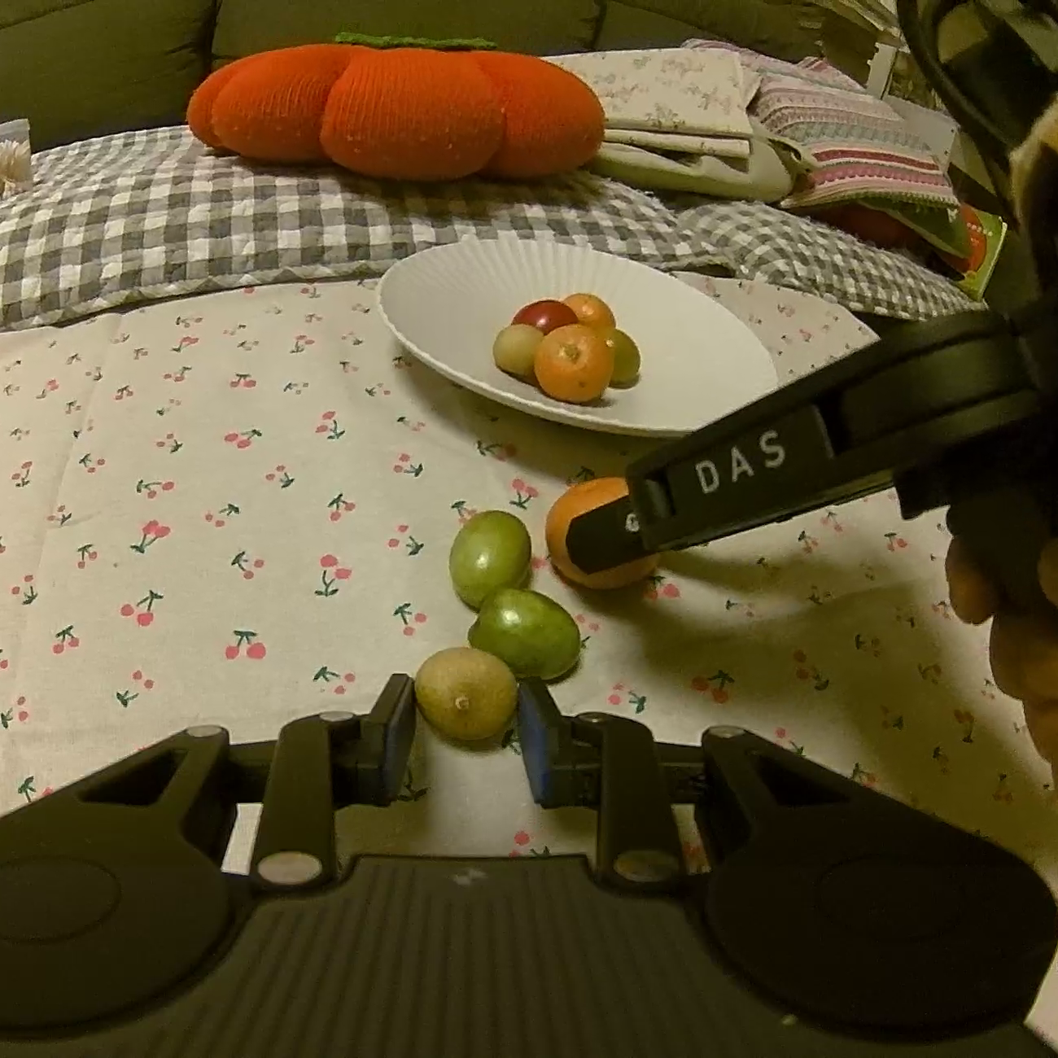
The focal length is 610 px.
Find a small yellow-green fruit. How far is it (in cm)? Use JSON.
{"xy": [465, 705], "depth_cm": 14.3}
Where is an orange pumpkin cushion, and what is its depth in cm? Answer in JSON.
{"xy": [395, 107], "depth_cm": 31.8}
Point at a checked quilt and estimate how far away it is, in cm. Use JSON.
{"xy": [150, 220], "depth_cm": 32.3}
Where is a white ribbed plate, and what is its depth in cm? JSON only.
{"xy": [443, 310], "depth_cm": 30.5}
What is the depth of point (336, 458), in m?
0.246
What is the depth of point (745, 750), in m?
0.087
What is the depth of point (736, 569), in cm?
22.9
